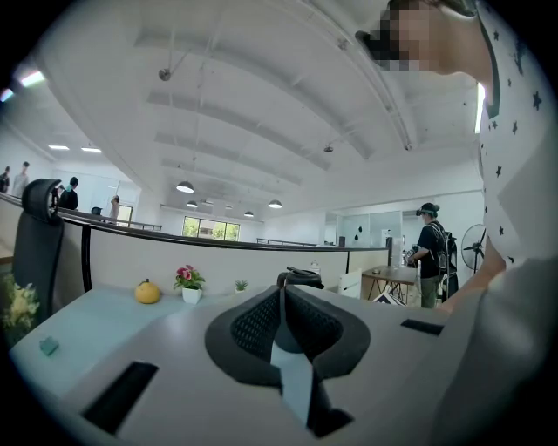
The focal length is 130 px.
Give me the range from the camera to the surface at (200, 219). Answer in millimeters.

Roughly 5381 mm from the viewpoint.

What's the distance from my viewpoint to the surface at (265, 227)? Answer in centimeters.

The depth is 688 cm.

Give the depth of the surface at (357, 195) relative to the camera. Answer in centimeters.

349 cm.

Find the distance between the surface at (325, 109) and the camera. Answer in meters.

About 2.11 m.

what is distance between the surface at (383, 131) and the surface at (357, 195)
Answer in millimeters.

About 1832 mm.

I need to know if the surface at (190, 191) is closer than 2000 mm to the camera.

No.

